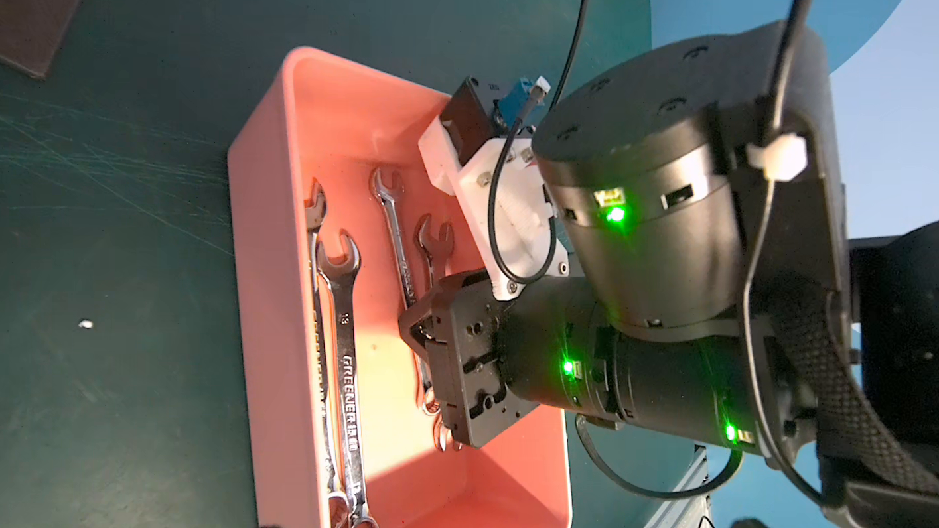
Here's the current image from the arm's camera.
How far apart are the fingertips and the salmon-pink storage box at 472,512 in mm?
223
What distance is the larger wrench at 388,194 from the robot's fingertips in mm?
214
